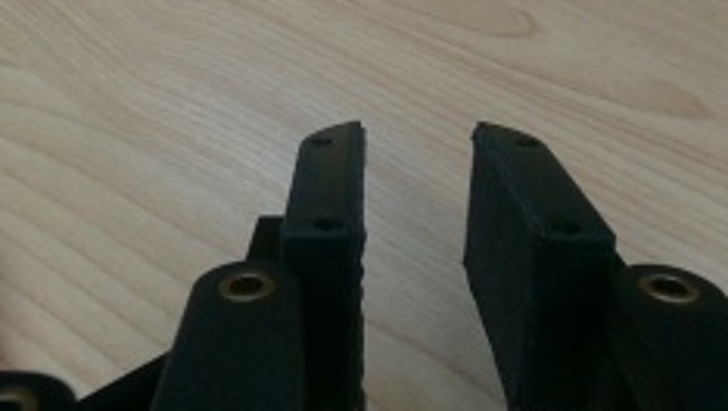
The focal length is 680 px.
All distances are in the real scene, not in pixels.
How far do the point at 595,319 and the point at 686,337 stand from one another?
1.4 centimetres

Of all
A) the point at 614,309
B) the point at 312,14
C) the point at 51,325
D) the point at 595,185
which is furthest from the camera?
the point at 312,14

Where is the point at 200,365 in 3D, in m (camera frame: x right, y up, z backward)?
(-0.015, -0.014, -0.062)

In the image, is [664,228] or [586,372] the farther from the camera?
[664,228]

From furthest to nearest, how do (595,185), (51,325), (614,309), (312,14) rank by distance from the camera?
(312,14), (595,185), (51,325), (614,309)

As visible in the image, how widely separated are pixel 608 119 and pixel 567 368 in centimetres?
11.2

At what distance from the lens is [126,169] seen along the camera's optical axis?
0.539ft

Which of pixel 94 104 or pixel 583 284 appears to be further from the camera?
pixel 94 104

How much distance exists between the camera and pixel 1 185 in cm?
16.1

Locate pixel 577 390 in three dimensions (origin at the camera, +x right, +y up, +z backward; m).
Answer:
(0.025, -0.022, -0.083)

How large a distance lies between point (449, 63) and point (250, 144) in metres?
0.059

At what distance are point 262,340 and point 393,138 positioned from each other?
0.366 feet

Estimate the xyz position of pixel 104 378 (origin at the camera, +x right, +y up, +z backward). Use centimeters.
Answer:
(-5.4, -3.6, -14.3)

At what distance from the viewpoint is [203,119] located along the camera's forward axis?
17.2 cm

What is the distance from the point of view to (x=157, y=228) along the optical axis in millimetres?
158

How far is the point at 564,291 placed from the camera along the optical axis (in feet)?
0.256

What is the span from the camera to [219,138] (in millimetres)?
170

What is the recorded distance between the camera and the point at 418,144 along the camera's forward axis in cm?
17.1

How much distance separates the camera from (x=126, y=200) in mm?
161

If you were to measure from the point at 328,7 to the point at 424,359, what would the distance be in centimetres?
10.2

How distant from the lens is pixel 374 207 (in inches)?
6.42

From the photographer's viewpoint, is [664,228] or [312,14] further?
[312,14]

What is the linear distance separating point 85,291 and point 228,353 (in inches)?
3.94
